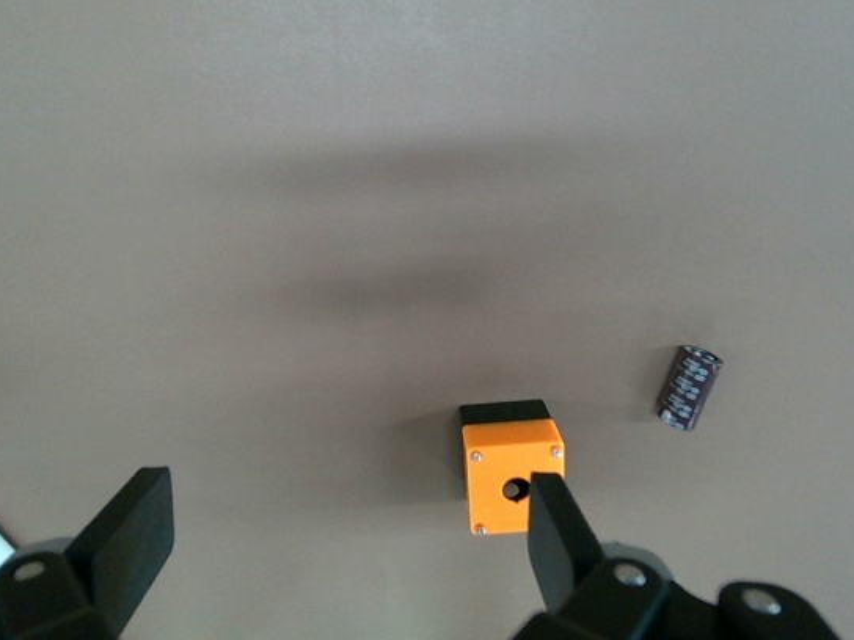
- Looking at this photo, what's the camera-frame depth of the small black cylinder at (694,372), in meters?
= 0.469
